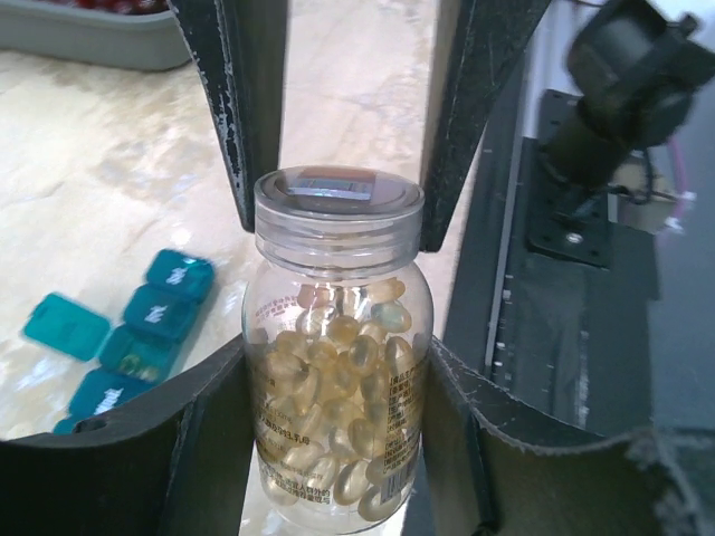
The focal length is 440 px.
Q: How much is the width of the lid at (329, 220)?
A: Roughly 3.6 centimeters
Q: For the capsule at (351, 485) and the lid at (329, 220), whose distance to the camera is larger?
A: The capsule
